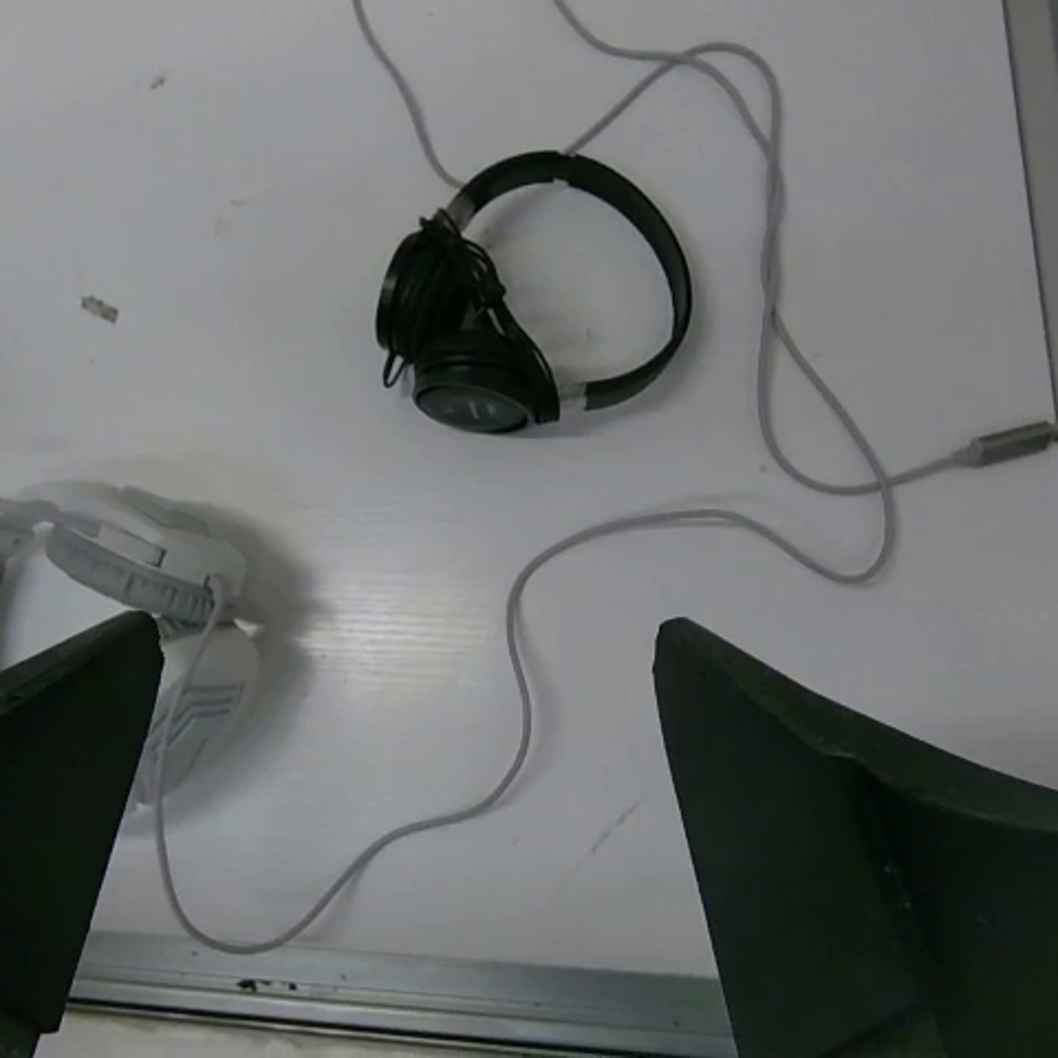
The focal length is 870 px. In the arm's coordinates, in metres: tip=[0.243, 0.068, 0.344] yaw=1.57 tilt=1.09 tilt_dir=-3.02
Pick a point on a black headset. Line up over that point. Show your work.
Black headset: pixel (483, 380)
Spot straight below the gripper: (573, 682)
Gap right in the image ≈ -0.035 m
Gap up in the image ≈ 0.151 m
Image right, in the arm's axes = (cos(yaw), sin(yaw)) = (cos(1.57), sin(1.57)) = (0.001, 1.000)
Image up, in the arm's axes = (-sin(yaw), cos(yaw)) = (-1.000, 0.001)
Move = gap right * image right + gap up * image up = -0.035 * (0.001, 1.000) + 0.151 * (-1.000, 0.001) = (-0.151, -0.035) m
Target = tip + move = (0.243, 0.068) + (-0.151, -0.035) = (0.092, 0.033) m
Distance to move = sqrt((-0.151)^2 + (-0.035)^2) = 0.155 m
Lined up before moving (within 0.02 m)? 0.155 >= 0.02, so no
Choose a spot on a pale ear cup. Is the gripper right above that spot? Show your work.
Pale ear cup: pixel (155, 594)
Spot straight below the gripper: (573, 682)
Gap right in the image ≈ -0.193 m
Gap up in the image ≈ 0.041 m
Image right, in the arm's axes = (cos(yaw), sin(yaw)) = (cos(1.57), sin(1.57)) = (0.001, 1.000)
Image up, in the arm's axes = (-sin(yaw), cos(yaw)) = (-1.000, 0.001)
Move = gap right * image right + gap up * image up = -0.193 * (0.001, 1.000) + 0.041 * (-1.000, 0.001) = (-0.041, -0.193) m
Target = tip + move = (0.243, 0.068) + (-0.041, -0.193) = (0.202, -0.125) m
Distance to move = sqrt((-0.041)^2 + (-0.193)^2) = 0.197 m
Lined up (within 0.02 m)? 0.197 >= 0.02, so no
